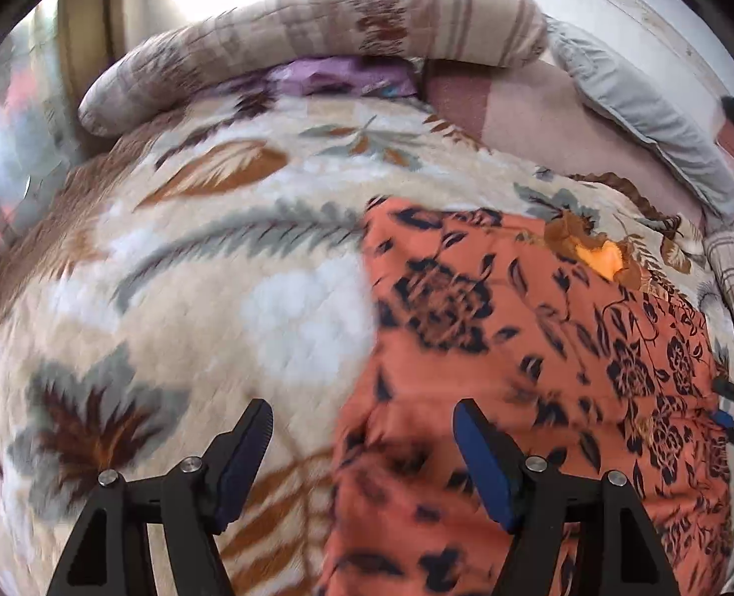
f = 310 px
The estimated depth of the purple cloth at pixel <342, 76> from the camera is 0.332 m.
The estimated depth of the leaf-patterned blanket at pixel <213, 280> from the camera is 0.188 m.
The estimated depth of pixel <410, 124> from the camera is 0.382 m.
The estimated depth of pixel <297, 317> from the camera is 0.180 m.
